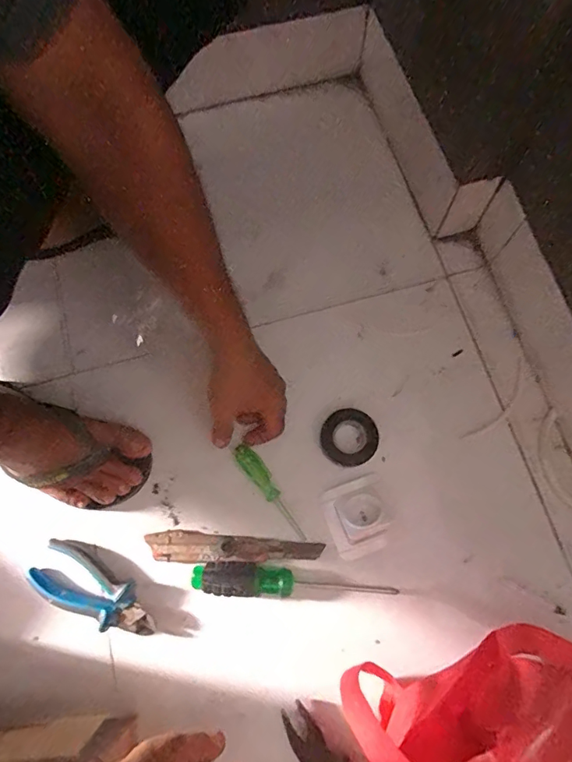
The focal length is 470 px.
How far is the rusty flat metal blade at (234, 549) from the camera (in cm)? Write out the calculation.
Edges: (148, 546), (325, 546)
Physical span across the line of sight ≈ 19.1 cm
Span in the image = 325 - 148 = 177 px
Depth = focal length · physical span / span in the image = 470 · 19.1 / 177 = 50.7 cm
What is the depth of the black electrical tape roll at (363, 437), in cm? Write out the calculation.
Edges: (319, 437), (379, 437)
Physical span across the line of sight ≈ 7.0 cm
Span in the image = 379 - 319 = 60 px
Depth = focal length · physical span / span in the image = 470 · 7.0 / 60 = 54.8 cm
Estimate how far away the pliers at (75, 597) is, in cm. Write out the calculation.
Edges: (46, 568), (148, 635)
Physical span across the line of sight ≈ 12.8 cm
Span in the image = √((148 - 46)² + (635 - 568)²) = 122 px
Depth = focal length · physical span / span in the image = 470 · 12.8 / 122 = 49.3 cm
